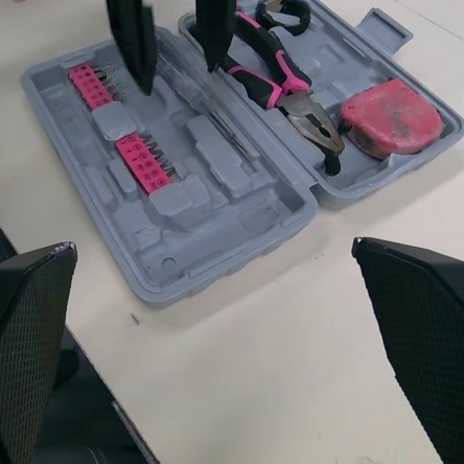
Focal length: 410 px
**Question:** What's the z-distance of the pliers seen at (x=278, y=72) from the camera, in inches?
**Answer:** Somewhere near 12.0 in.

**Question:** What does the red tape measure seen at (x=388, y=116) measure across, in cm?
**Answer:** I'd say 6.1 cm.

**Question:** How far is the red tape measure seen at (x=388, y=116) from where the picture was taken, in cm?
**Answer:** It's about 27.6 cm away.

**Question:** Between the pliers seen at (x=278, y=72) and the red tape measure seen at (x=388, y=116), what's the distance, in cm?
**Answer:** That's roughly 8.3 cm.

